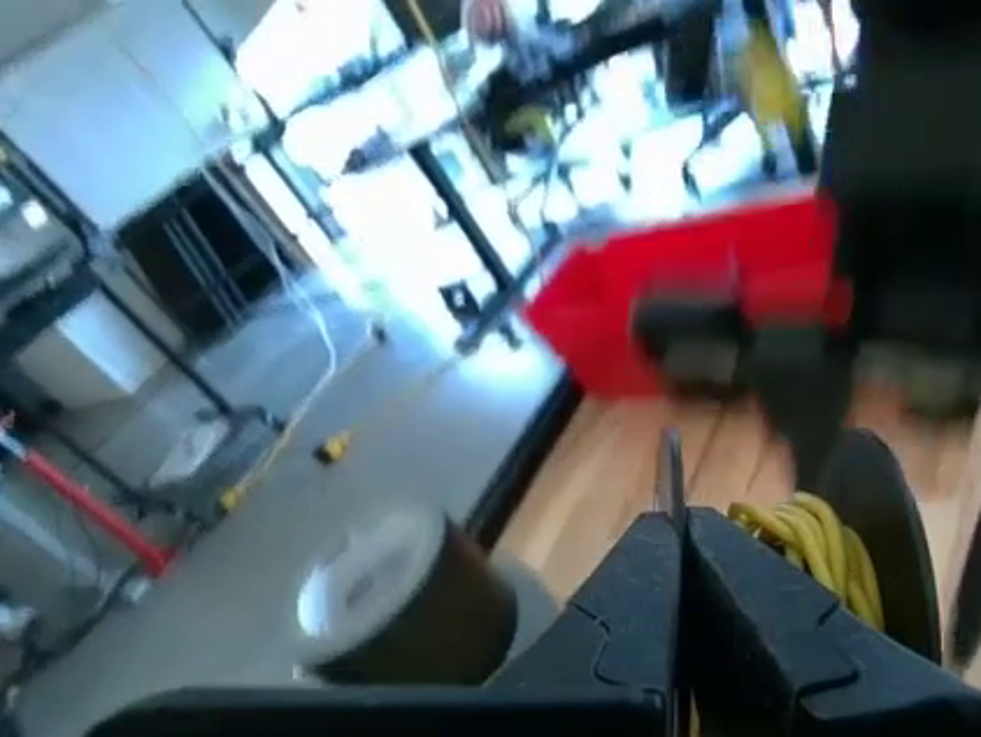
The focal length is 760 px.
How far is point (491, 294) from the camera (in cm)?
324.6
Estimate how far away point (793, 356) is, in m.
0.23
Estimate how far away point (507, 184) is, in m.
3.45
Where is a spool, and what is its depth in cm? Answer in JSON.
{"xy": [407, 605], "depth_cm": 35.9}
